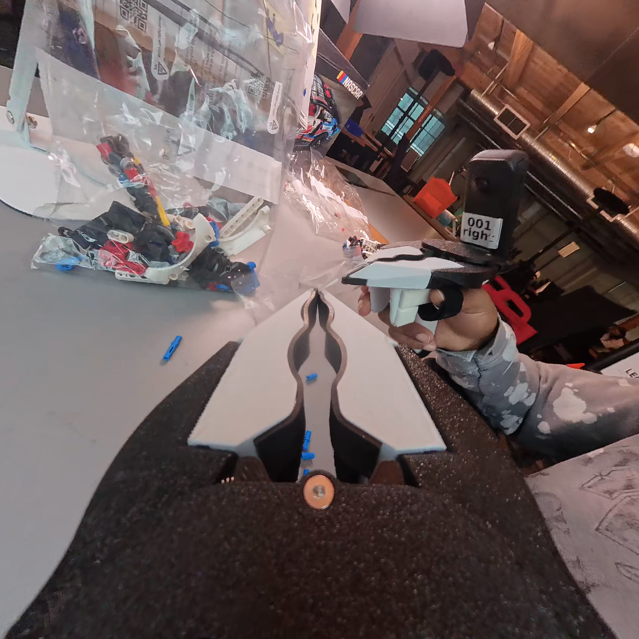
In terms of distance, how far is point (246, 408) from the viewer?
2.86 inches

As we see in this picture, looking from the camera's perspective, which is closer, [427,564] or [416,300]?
[427,564]

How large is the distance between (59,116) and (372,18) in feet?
2.161

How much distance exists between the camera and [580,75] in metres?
2.670

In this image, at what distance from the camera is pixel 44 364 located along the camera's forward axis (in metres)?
0.165

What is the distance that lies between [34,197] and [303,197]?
44.2cm

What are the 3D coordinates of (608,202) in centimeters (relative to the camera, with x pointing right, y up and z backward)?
(309.2, 125.0, -286.5)

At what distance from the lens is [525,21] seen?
269.8cm

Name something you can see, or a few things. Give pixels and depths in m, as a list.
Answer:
- grey table [86,380]: 0.172 m

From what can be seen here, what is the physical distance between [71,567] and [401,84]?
6.420 meters

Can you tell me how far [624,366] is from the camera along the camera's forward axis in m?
0.574

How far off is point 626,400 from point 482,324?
8.00 inches

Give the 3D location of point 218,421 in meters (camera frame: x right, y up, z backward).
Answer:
(-0.026, -0.026, -0.069)

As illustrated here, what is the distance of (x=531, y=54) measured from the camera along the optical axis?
181.15 inches

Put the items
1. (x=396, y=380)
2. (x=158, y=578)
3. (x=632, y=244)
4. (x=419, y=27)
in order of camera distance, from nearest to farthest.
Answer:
(x=158, y=578) < (x=396, y=380) < (x=419, y=27) < (x=632, y=244)

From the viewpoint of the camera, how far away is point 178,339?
22.1cm

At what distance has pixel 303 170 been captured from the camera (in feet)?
2.086

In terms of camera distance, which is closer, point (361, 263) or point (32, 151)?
point (361, 263)
